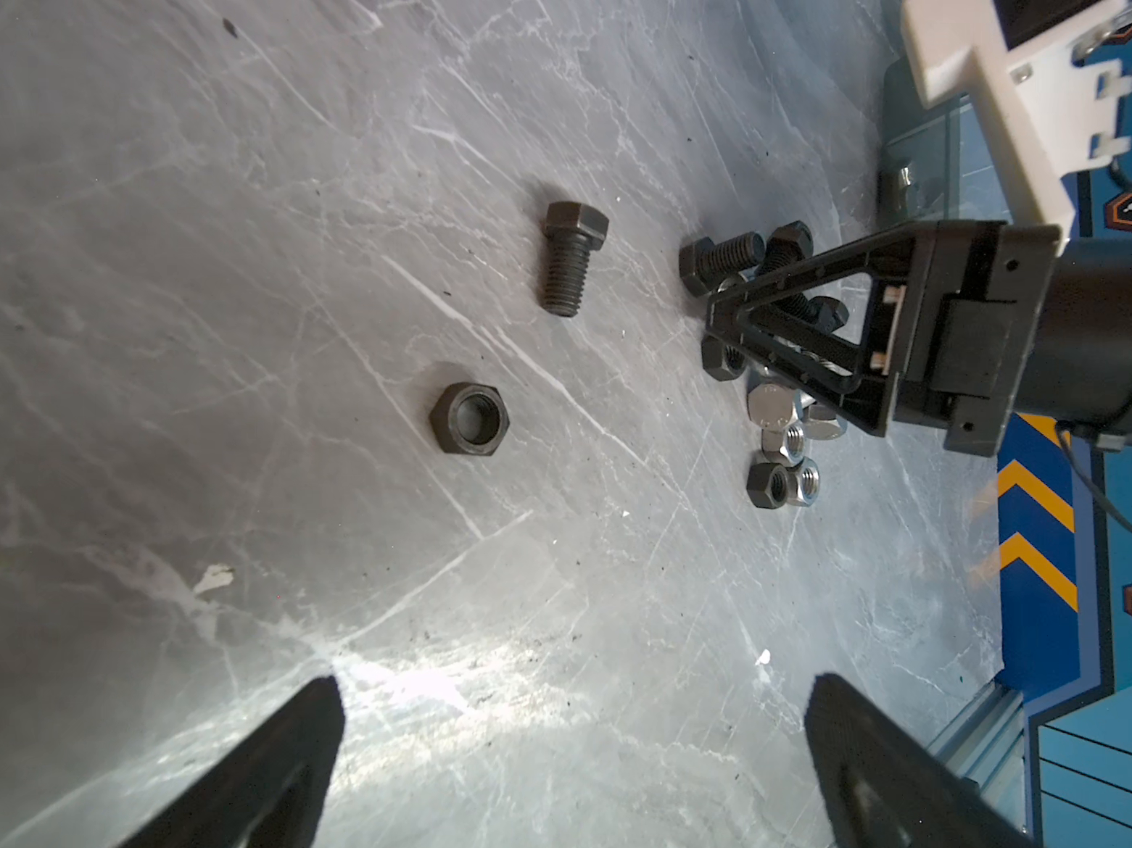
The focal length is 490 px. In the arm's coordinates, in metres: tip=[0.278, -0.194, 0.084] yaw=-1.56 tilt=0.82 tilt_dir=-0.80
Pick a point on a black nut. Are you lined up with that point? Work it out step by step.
Black nut: pixel (466, 414)
Going straight down, the gripper lands at: (429, 616)
Error right in the picture ≈ 0.008 m
Error up in the picture ≈ 0.058 m
Picture right, in the arm's axes = (cos(yaw), sin(yaw)) = (cos(-1.56), sin(-1.56)) = (0.011, -1.000)
Picture up, in the arm's axes = (-sin(yaw), cos(yaw)) = (1.000, 0.011)
Move = error right × picture right + error up × picture up = 0.008 × (0.011, -1.000) + 0.058 × (1.000, 0.011) = (0.058, -0.007) m
Goal = tip + move = (0.278, -0.194) + (0.058, -0.007) = (0.336, -0.201) m
Length of the move = √(0.058² + (-0.007)²) = 0.058 m
Lined up (within 0.02 m)? 0.058 ≥ 0.02, so no
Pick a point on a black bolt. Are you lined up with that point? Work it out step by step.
Black bolt: pixel (577, 227)
Going straight down, the gripper lands at: (429, 616)
Error right in the picture ≈ 0.040 m
Error up in the picture ≈ 0.117 m
Picture right, in the arm's axes = (cos(yaw), sin(yaw)) = (cos(-1.56), sin(-1.56)) = (0.011, -1.000)
Picture up, in the arm's axes = (-sin(yaw), cos(yaw)) = (1.000, 0.011)
Move = error right × picture right + error up × picture up = 0.040 × (0.011, -1.000) + 0.117 × (1.000, 0.011) = (0.117, -0.039) m
Goal = tip + move = (0.278, -0.194) + (0.117, -0.039) = (0.395, -0.233) m
Length of the move = √(0.117² + (-0.039)²) = 0.123 m
Lined up (within 0.02 m)? 0.123 ≥ 0.02, so no
